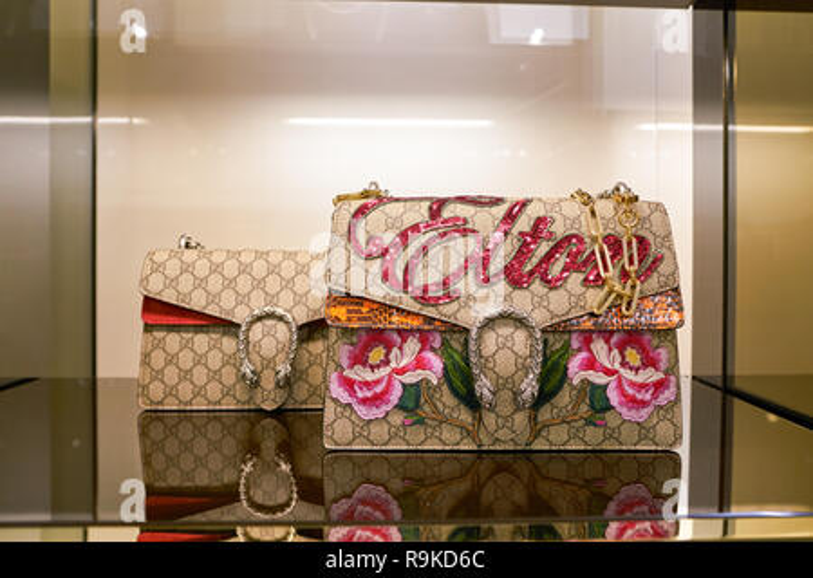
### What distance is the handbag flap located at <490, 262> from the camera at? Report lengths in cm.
Roughly 87.5 centimetres

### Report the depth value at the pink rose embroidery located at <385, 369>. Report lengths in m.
Roughly 0.863 metres

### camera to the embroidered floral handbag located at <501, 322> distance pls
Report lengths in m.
Roughly 0.852 metres

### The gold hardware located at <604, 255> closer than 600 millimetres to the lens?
No

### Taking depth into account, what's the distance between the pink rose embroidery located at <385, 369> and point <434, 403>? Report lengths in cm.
Roughly 5.0 centimetres

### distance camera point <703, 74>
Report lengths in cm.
Roughly 119.3 centimetres

